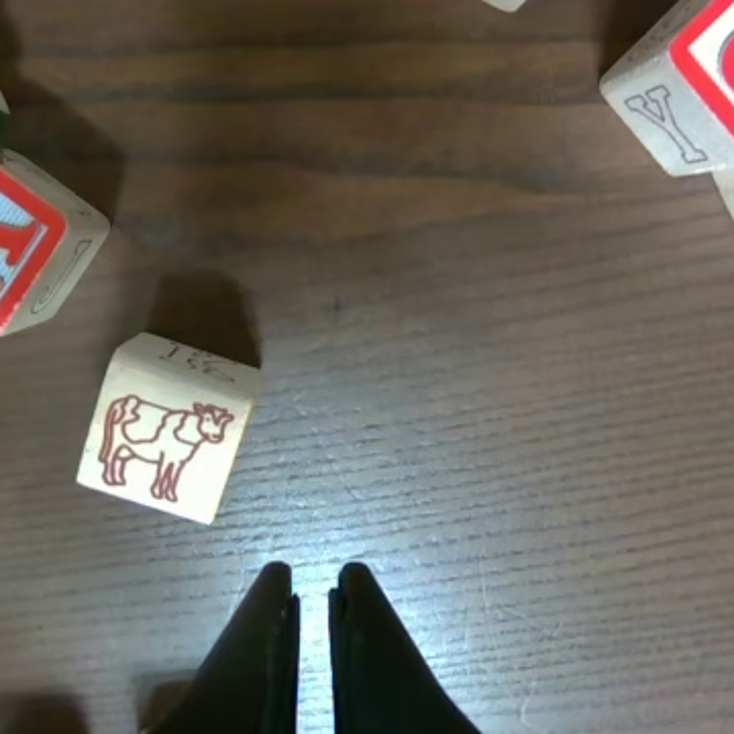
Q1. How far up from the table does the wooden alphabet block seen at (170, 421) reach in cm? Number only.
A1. 3.1

